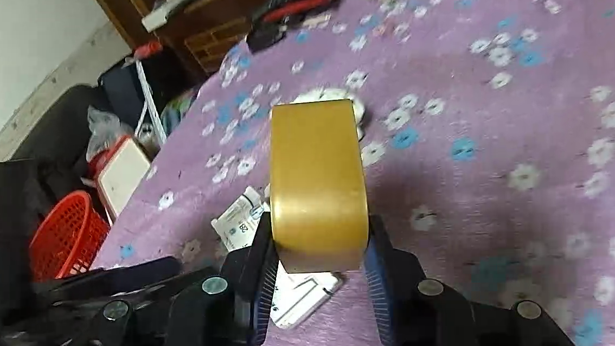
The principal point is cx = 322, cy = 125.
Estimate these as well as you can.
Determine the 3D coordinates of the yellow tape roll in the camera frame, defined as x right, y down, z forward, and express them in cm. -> (-0.1, 1.4, 10.7)
